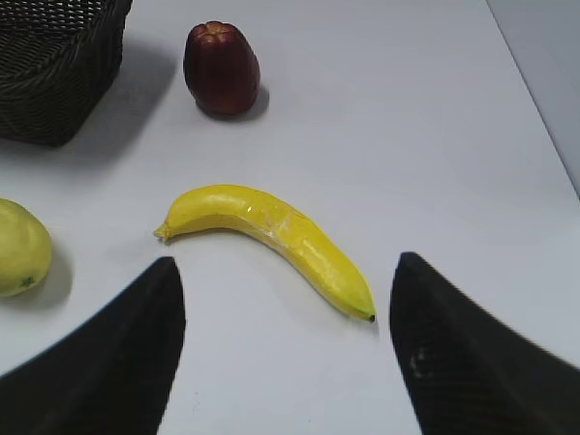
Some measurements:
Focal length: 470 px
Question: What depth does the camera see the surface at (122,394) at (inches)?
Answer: 3.3 in

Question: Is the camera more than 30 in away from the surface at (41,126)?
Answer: No

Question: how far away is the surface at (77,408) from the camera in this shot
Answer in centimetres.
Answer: 6.7 cm

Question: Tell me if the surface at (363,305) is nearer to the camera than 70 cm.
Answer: Yes

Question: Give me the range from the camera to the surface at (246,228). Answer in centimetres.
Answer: 35.8 cm

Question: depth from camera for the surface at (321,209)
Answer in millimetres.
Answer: 397 mm

